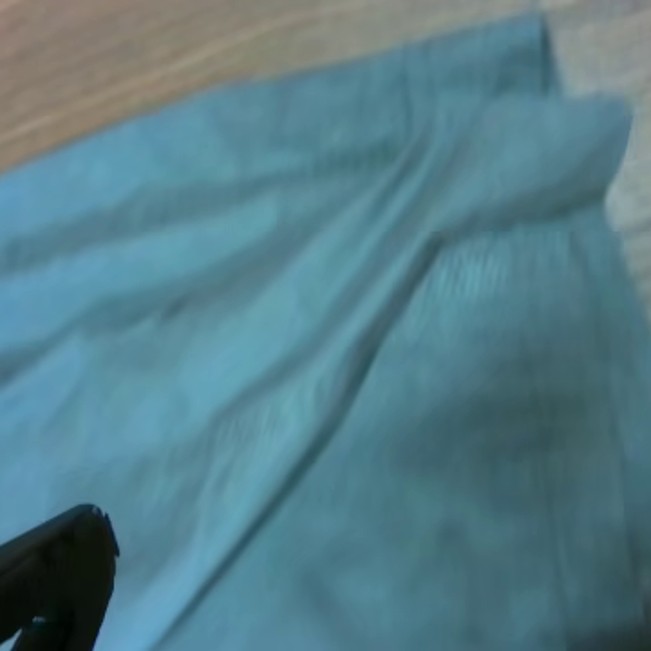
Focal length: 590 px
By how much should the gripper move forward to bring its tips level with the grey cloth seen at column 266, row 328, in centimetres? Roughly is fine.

Roughly 16cm.

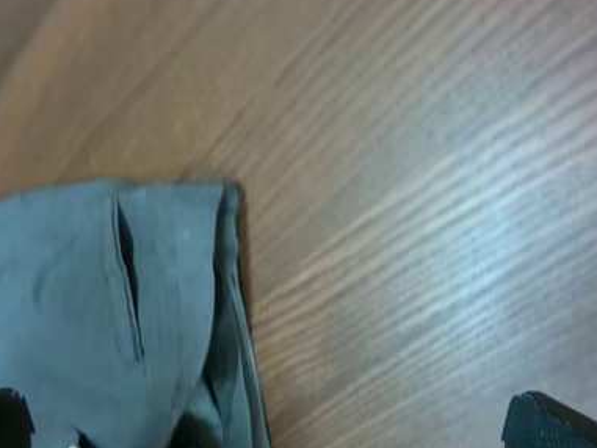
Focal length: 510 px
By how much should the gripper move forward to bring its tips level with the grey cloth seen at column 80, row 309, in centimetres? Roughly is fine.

Roughly 31cm.

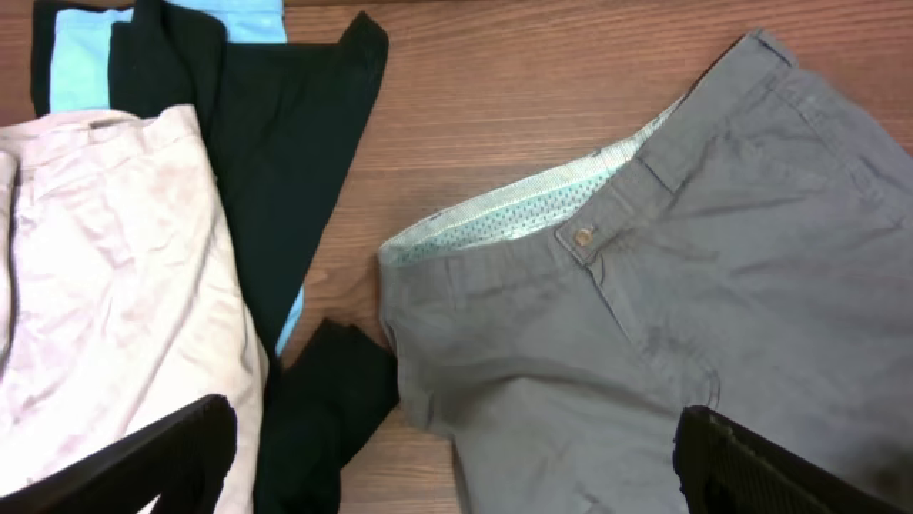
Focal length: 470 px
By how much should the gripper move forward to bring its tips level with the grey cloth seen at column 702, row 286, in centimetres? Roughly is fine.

Roughly 30cm.

